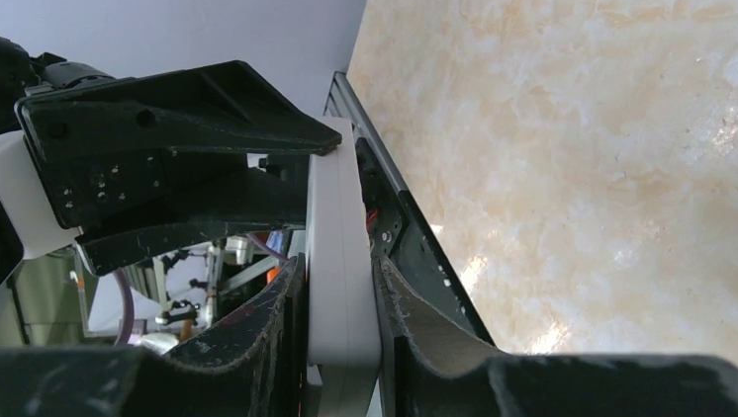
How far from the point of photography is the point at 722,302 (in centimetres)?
21.2

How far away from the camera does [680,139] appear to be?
23.3cm

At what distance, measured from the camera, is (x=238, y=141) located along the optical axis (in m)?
0.182

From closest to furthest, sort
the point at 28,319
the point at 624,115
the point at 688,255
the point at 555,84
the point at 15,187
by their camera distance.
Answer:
the point at 15,187, the point at 688,255, the point at 624,115, the point at 555,84, the point at 28,319

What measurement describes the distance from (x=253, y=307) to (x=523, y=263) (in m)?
0.281

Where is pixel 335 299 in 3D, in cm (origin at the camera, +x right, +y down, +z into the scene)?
(-0.9, 2.5, 11.7)

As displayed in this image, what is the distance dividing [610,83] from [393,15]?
1.223ft

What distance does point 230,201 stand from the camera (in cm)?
21.9

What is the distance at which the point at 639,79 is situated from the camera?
0.256 metres

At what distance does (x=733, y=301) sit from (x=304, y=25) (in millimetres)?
680

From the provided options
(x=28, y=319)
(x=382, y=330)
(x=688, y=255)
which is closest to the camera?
(x=382, y=330)

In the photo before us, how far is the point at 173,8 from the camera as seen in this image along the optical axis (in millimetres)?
641

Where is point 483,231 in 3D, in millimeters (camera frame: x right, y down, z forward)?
(100, 20, 382)

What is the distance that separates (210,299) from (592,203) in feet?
9.624

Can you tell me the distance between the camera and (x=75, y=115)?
0.534ft

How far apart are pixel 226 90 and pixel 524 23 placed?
0.839ft

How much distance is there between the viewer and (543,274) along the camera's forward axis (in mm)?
316

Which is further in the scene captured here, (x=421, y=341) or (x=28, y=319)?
(x=28, y=319)

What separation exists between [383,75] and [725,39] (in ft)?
1.390

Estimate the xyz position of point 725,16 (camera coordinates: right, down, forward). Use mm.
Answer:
(177, -96, 217)

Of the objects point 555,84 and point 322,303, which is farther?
point 555,84

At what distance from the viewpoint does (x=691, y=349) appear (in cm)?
22.3
